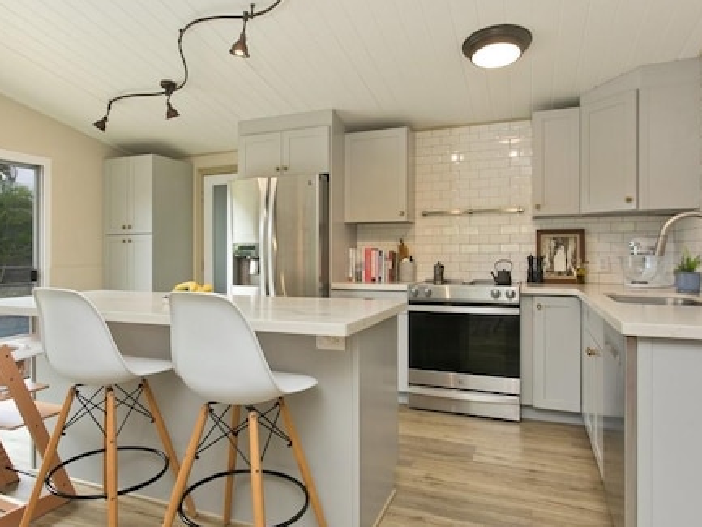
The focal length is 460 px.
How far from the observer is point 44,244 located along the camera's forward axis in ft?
12.8

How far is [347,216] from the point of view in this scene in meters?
3.99

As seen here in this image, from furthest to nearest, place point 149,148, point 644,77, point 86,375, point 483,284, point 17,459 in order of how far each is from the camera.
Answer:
point 149,148
point 483,284
point 644,77
point 17,459
point 86,375

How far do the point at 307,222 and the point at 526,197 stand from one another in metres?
1.78

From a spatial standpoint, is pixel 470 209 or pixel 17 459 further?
pixel 470 209

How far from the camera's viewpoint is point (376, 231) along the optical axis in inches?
167

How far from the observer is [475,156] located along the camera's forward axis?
398cm

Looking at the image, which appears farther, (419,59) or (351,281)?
(351,281)

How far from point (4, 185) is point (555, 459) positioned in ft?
14.9

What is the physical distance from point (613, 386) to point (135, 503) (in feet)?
6.96

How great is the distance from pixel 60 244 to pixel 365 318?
3695 mm

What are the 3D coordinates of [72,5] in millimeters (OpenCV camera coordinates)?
(-1627, -1503, 2506)

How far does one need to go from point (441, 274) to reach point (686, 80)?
1.99m

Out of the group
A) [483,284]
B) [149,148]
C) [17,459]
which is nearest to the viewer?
[17,459]

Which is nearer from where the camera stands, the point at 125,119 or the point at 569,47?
the point at 569,47

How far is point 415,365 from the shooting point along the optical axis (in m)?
3.50

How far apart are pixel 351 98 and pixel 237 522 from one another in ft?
9.38

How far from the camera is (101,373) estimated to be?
1.60 metres

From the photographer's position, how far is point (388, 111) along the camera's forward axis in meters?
3.71

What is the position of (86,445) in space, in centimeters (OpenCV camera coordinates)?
(-131, 90, 219)

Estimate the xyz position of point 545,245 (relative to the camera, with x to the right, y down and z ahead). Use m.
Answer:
(1.52, -0.15, 3.83)

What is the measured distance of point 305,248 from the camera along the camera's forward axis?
3.65m

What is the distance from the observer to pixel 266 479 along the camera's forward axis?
1891 mm
